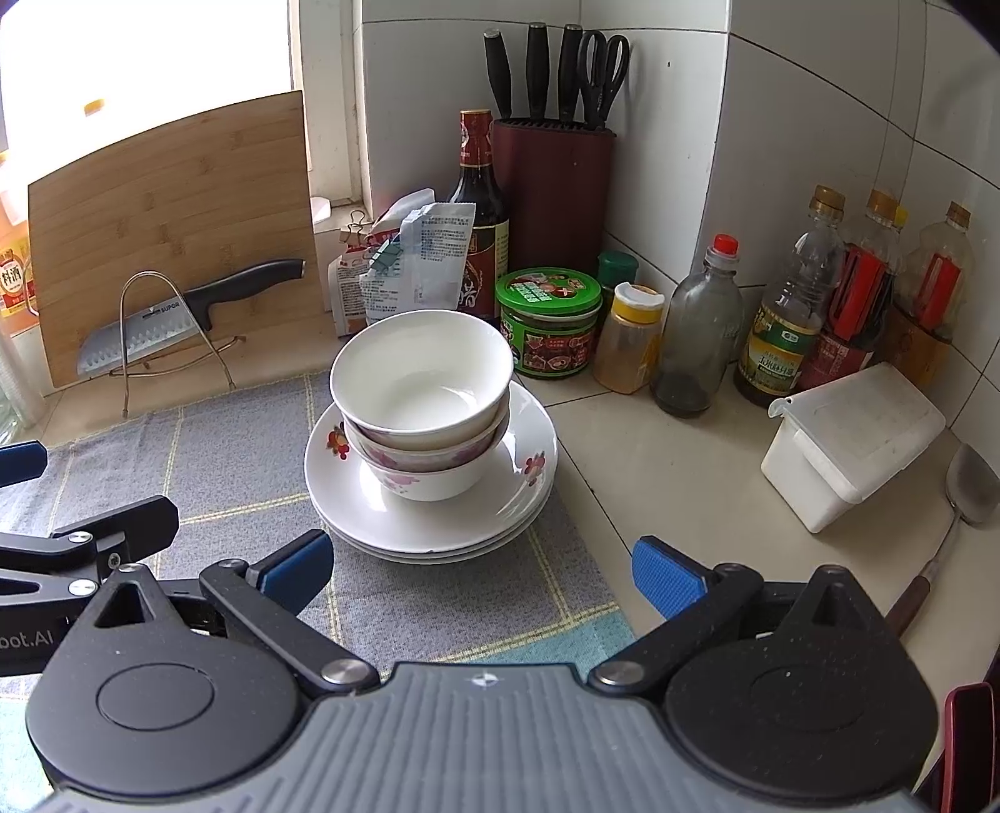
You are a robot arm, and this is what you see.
the green-lidded jar, width
(Unit: centimetres)
Best guess: 9.0 centimetres.
Tell me the distance from the viewpoint to the green-lidded jar. (Unit: centimetres)
40.7 centimetres, roughly.
